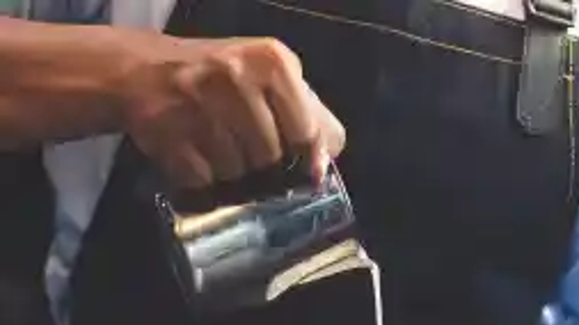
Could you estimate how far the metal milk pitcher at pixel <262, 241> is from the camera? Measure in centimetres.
The camera is 166 centimetres from the metal milk pitcher at pixel <262, 241>.
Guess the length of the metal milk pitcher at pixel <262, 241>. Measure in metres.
close to 0.11 metres
